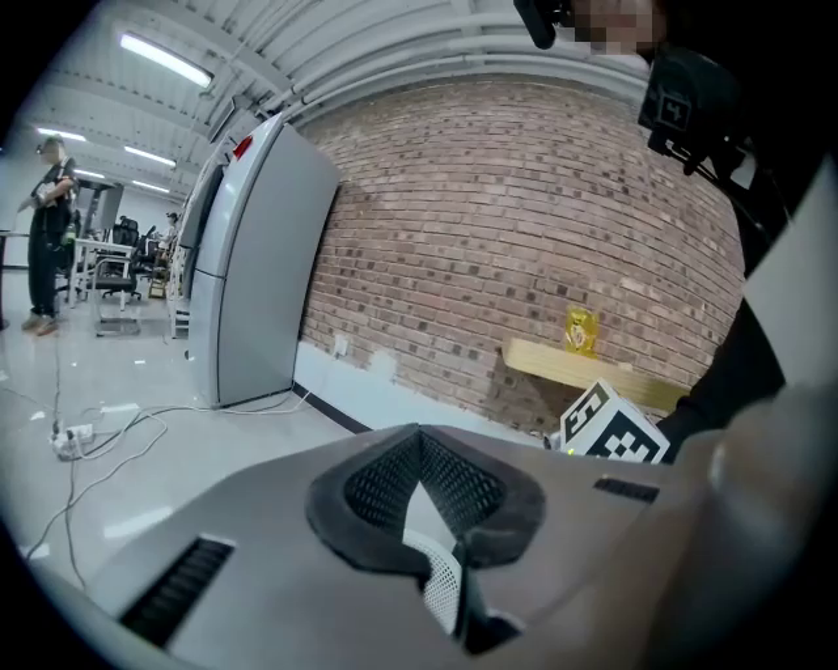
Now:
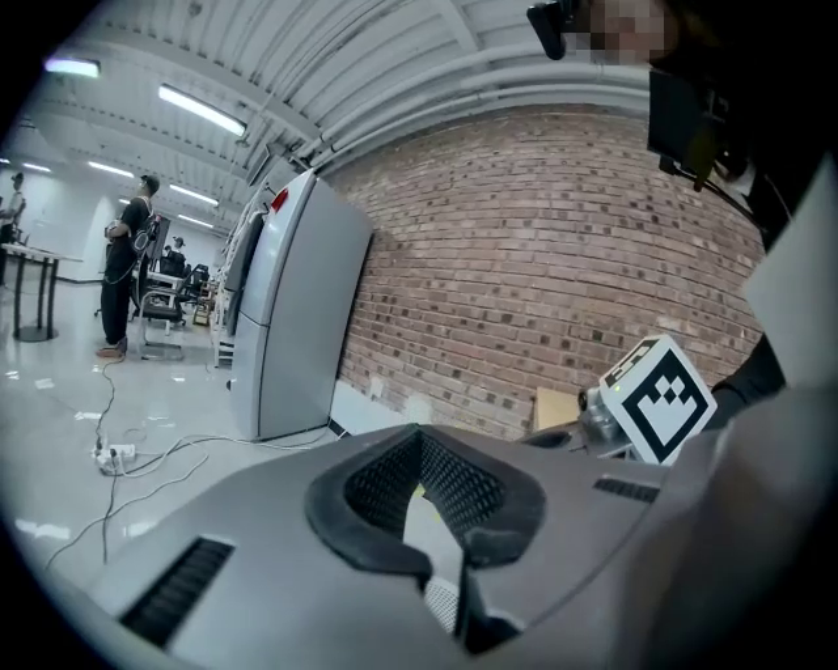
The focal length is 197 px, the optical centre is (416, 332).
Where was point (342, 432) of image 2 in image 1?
[305, 394]
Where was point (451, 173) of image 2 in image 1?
[426, 128]
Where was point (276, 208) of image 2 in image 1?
[239, 155]
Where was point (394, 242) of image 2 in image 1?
[362, 194]
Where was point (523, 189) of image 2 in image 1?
[498, 148]
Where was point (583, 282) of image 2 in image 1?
[550, 238]
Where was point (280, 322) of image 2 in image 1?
[238, 279]
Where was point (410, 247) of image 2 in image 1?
[378, 199]
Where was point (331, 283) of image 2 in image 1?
[293, 234]
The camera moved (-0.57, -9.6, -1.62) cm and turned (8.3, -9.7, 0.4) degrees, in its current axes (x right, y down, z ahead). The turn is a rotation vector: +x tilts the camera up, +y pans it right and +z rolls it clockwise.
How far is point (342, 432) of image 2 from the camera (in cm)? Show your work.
Match in image 1: (305, 394)
Lens distortion: too large to triangulate
Depth by eye ≈ 119.2 cm
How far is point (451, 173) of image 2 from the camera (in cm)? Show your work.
Match in image 1: (426, 128)
Lens distortion: too large to triangulate
Depth by eye ≈ 105.6 cm
